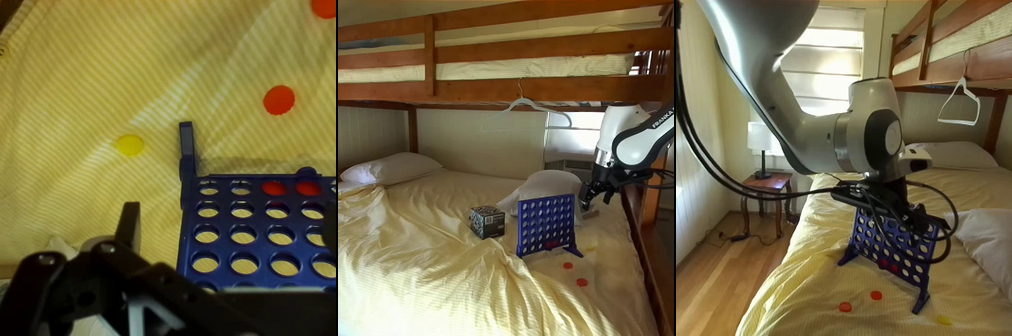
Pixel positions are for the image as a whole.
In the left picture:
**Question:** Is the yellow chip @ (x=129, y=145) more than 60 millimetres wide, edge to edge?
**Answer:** No.

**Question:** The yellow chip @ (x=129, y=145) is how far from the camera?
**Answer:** That's 41.0 centimetres.

